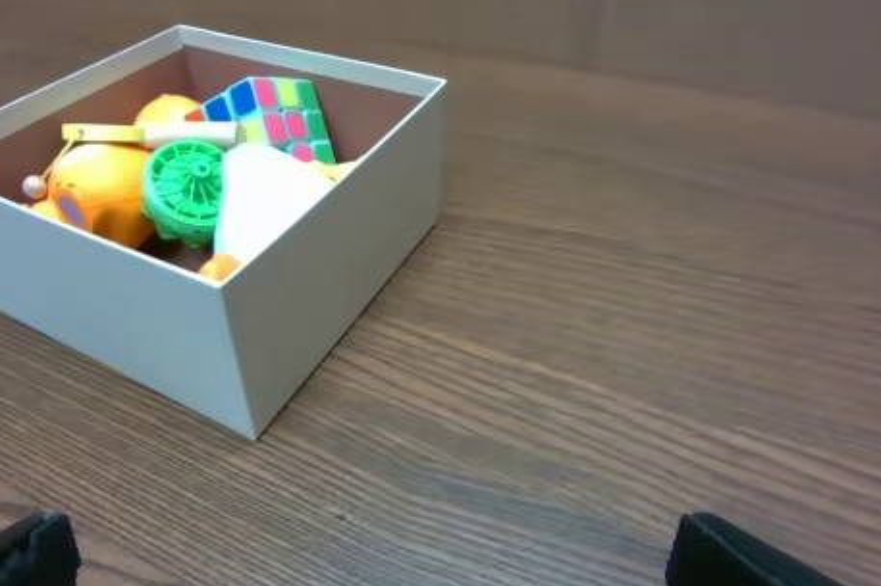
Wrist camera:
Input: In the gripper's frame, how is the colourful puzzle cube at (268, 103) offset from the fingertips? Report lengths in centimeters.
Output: Move the gripper 5.6 cm to the left, 3.7 cm up and 30.1 cm forward.
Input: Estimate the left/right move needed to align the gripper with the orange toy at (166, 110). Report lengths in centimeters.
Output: My estimate is 11.9 cm to the left.
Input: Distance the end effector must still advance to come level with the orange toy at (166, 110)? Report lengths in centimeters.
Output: Approx. 31.4 cm.
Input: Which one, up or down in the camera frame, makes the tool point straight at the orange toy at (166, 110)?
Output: Go up.
